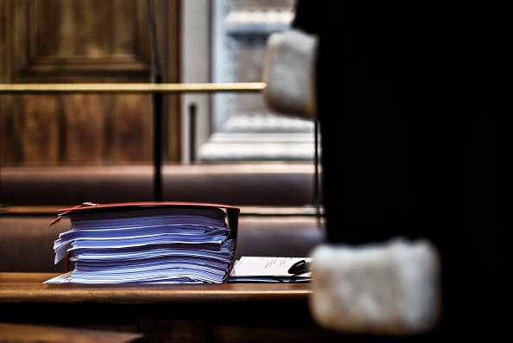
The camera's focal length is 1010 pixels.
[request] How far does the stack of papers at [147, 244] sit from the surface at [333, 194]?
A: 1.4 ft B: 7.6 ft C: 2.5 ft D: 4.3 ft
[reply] A
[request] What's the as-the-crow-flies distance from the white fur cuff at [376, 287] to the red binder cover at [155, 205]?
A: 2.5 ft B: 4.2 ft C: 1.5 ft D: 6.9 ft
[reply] C
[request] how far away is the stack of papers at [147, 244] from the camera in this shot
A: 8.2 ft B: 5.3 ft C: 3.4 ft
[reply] B
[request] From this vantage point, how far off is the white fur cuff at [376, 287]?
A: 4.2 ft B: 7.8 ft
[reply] A
